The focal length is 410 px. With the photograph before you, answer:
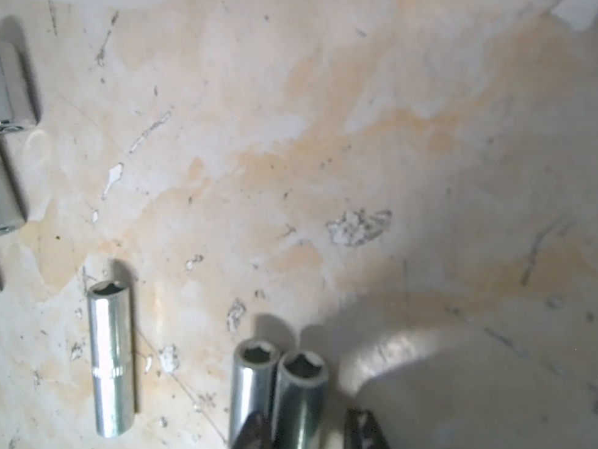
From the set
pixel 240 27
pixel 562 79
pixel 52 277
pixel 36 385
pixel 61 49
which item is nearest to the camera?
pixel 562 79

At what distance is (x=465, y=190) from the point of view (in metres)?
0.076

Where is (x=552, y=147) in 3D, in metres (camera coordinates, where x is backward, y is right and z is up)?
(-0.069, 0.042, 0.012)

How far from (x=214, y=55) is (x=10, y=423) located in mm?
187

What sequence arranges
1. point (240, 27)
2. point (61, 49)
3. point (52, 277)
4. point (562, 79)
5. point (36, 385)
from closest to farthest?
point (562, 79) < point (240, 27) < point (61, 49) < point (52, 277) < point (36, 385)

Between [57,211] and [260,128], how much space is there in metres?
0.086

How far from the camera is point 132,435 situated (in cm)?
14.1

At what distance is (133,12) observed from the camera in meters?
0.103

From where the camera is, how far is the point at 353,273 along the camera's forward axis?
0.090 m

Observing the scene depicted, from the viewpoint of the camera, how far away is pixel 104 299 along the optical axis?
0.386ft

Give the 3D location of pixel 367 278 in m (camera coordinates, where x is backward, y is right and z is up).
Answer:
(-0.088, 0.015, -0.010)

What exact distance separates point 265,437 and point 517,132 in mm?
77

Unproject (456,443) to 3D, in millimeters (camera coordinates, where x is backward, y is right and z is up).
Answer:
(-86, 32, -41)

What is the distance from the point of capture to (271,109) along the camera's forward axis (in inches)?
3.57

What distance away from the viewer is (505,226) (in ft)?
0.244

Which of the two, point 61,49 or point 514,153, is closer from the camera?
point 514,153

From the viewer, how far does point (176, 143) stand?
0.347 feet

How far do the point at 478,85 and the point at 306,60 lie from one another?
0.112 feet

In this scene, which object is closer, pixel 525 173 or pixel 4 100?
pixel 525 173

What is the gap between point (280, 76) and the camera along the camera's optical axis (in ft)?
0.289

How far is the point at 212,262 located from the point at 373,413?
0.167 ft

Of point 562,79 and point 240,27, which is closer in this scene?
point 562,79

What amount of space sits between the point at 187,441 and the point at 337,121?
3.97 inches
